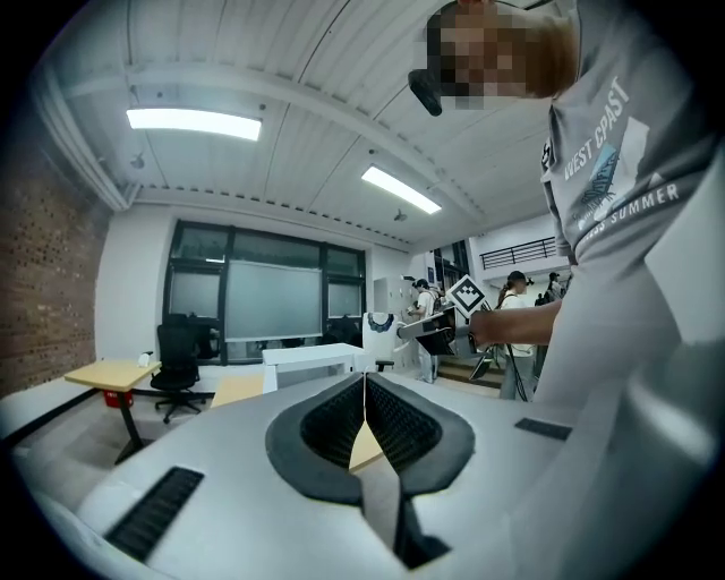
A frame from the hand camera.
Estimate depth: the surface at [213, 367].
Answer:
around 2021 mm
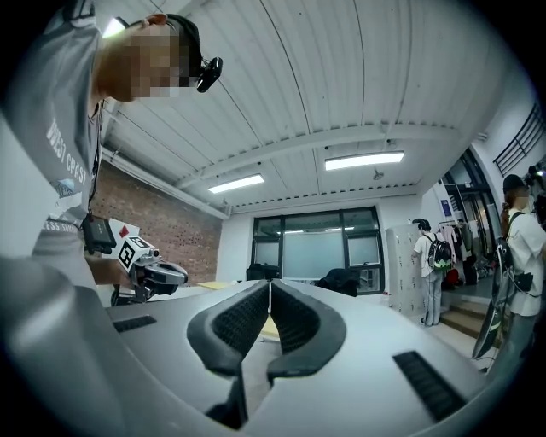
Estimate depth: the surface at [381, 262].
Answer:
around 2513 mm
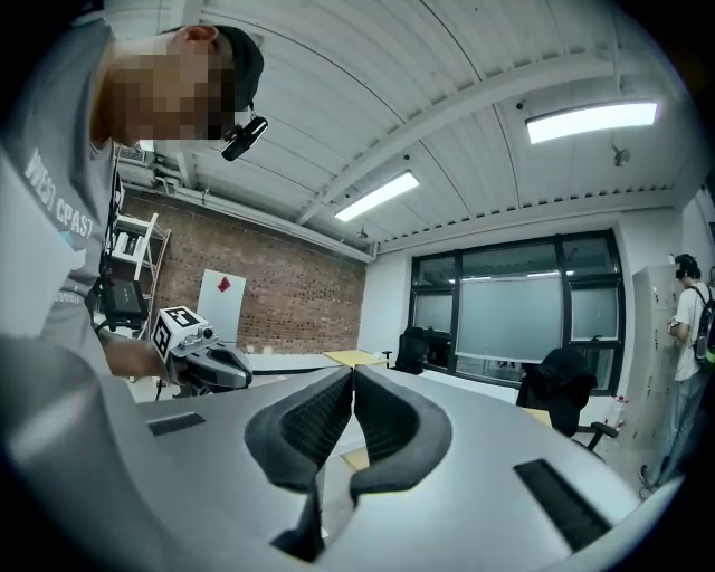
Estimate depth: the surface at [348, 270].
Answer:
around 3861 mm
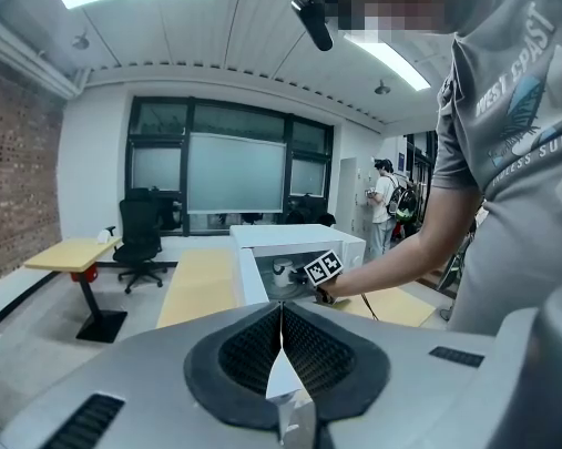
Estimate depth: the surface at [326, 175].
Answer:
around 3292 mm
